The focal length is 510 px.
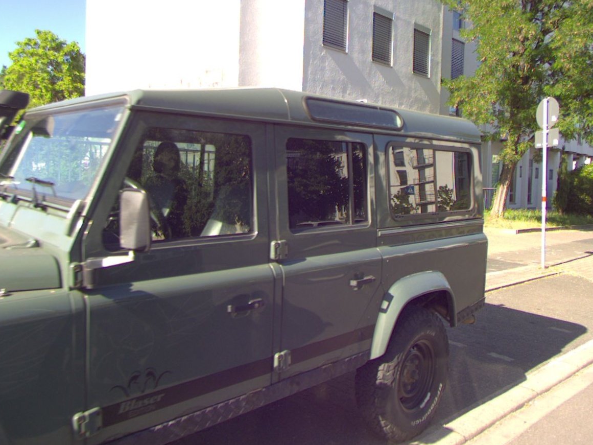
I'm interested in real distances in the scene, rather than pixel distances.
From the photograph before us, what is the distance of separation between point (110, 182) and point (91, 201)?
43cm

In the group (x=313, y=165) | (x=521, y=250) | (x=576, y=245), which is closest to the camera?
(x=313, y=165)

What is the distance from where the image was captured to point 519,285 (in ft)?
27.1

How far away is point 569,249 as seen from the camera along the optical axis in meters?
13.2

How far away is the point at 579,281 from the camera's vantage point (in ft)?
29.3

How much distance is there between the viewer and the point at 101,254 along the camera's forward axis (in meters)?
3.24

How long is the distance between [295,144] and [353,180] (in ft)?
2.00

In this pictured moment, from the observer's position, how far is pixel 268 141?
2342 millimetres

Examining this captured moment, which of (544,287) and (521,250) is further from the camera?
(521,250)

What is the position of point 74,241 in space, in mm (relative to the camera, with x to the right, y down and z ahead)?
(-1419, 115, 3149)

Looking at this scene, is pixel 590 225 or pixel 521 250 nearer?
pixel 521 250

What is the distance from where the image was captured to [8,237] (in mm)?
1941

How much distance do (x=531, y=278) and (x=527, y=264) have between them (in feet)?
4.52

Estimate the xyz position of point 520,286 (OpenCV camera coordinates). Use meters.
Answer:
(3.42, 0.94, 8.17)

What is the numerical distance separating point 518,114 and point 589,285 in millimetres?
10672

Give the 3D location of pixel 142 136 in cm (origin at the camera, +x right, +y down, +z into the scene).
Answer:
(-58, -31, 185)

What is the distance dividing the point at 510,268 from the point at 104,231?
8.29 meters

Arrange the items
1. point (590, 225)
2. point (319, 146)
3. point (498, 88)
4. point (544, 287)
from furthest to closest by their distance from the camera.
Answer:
1. point (590, 225)
2. point (498, 88)
3. point (544, 287)
4. point (319, 146)

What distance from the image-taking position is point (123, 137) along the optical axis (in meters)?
1.79

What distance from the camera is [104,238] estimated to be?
318 centimetres

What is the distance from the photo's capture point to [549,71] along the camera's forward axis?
1942 cm

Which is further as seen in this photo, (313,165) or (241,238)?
(241,238)

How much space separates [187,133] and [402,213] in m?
1.48
